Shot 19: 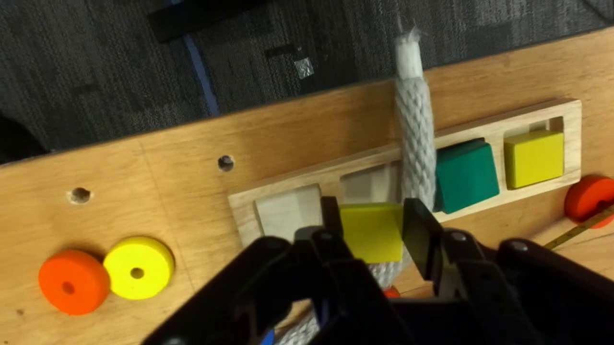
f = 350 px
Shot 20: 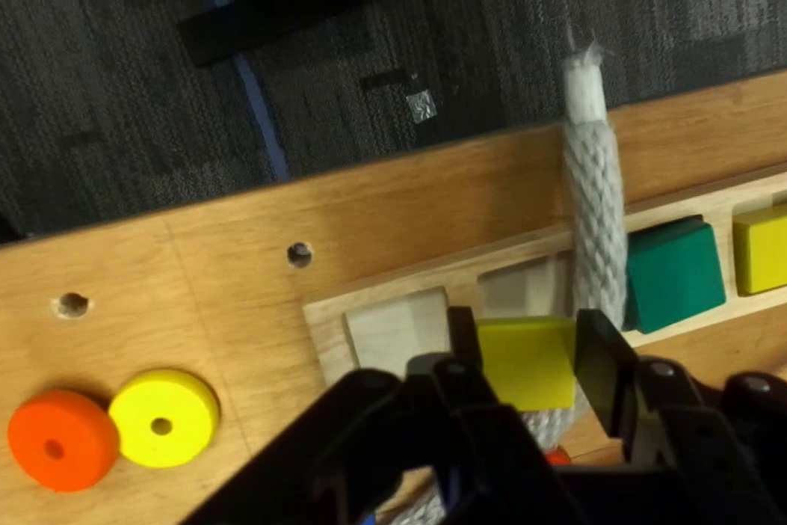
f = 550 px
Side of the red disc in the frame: left.
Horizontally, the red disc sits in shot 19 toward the left.
